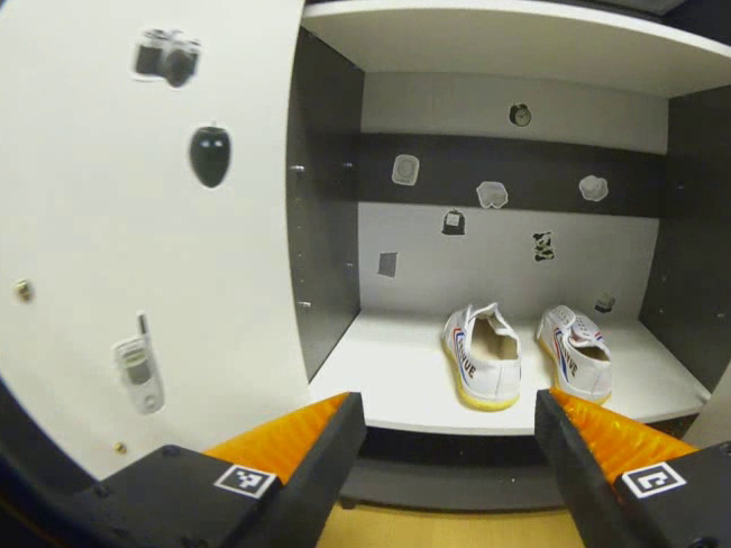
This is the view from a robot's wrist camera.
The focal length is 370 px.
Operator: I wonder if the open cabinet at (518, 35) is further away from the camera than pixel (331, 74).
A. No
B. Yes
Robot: A. No
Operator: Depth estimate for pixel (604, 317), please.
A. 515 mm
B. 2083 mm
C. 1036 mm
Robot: A. 515 mm
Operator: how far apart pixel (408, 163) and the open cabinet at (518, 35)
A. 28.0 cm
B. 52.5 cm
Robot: A. 28.0 cm
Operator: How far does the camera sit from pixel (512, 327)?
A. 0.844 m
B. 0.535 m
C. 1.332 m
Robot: B. 0.535 m
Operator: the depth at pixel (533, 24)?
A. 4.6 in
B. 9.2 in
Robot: B. 9.2 in
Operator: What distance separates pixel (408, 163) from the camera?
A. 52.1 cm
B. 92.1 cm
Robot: A. 52.1 cm
